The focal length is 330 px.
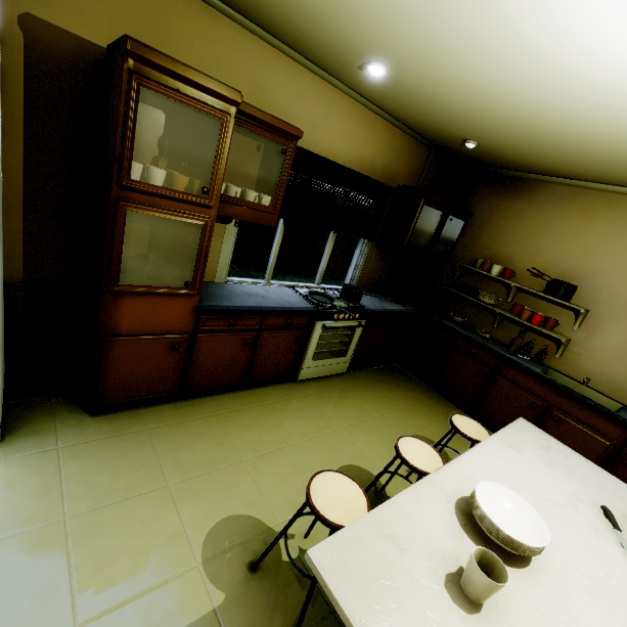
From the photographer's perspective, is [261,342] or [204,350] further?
[261,342]

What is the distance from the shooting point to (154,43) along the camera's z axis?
2.09m

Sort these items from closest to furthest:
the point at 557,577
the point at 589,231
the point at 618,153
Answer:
the point at 557,577 < the point at 618,153 < the point at 589,231

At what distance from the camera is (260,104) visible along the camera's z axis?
2.65 m

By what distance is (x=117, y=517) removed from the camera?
5.62 ft

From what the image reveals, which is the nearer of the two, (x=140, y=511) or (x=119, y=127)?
(x=119, y=127)

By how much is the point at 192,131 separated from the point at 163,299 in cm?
121

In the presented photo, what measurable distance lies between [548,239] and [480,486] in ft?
11.5

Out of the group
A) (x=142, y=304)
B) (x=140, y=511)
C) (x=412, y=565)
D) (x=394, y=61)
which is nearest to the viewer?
(x=412, y=565)

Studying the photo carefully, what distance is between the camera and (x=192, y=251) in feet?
8.05

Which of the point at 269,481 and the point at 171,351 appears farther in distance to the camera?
the point at 171,351

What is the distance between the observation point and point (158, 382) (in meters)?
2.43

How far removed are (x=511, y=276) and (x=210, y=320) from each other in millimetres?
3670

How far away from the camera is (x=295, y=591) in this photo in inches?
65.3

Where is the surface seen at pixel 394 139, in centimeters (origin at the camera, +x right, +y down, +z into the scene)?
(90, -195, 368)

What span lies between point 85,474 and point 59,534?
35 centimetres

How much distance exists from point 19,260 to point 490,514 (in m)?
3.05

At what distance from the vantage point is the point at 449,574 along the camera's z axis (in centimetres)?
113

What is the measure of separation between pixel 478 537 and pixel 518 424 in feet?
4.18

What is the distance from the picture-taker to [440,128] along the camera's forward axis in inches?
132

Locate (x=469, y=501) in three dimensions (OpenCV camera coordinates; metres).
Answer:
(0.65, 0.79, 1.38)

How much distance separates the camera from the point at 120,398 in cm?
230

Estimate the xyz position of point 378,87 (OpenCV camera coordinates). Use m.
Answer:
(0.55, -1.93, 2.80)
